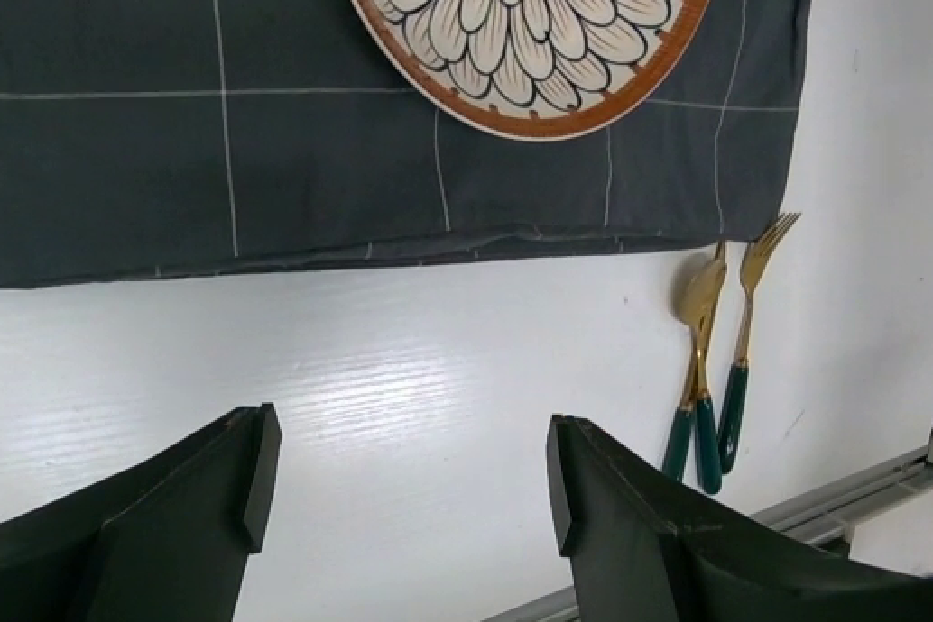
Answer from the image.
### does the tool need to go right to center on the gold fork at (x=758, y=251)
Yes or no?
yes

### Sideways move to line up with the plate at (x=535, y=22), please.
right by 4.9cm

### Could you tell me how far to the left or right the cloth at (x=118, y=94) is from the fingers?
left by 11.0cm

